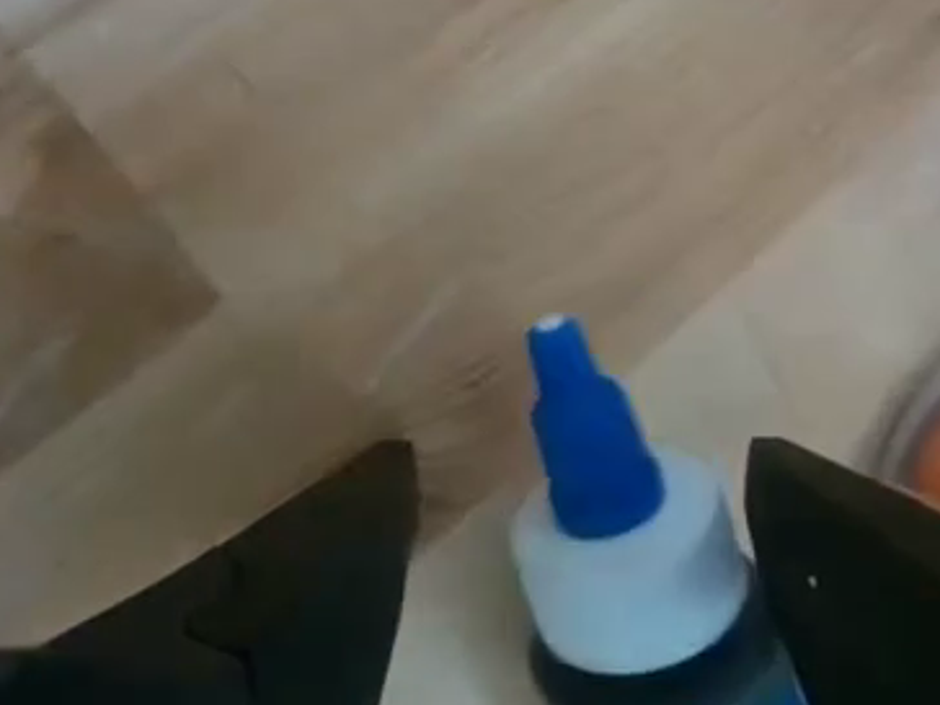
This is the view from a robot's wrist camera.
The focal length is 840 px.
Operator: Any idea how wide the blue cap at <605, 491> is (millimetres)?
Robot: I'd estimate 11 mm.
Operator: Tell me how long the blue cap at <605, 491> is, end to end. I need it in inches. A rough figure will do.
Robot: Roughly 1 in.
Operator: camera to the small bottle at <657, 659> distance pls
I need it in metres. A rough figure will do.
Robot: That's 0.10 m.
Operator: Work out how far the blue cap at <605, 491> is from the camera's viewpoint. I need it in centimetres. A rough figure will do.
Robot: Approximately 10 cm.
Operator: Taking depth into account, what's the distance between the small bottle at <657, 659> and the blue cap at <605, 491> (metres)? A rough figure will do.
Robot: It comes to 0.02 m.
